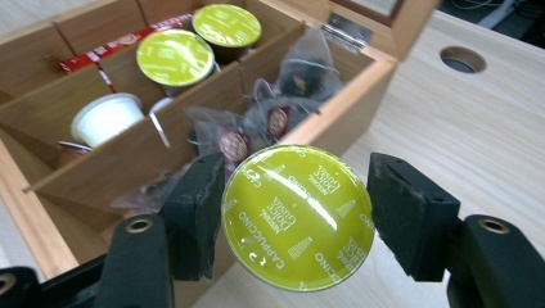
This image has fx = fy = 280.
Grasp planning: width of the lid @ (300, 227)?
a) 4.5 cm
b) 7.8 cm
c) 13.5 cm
a)
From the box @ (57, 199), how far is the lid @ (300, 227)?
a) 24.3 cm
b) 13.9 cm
b)
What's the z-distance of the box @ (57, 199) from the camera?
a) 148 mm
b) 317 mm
a)
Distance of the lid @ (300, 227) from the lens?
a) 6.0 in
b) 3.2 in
b)
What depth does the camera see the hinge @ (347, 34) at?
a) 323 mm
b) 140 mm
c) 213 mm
c)
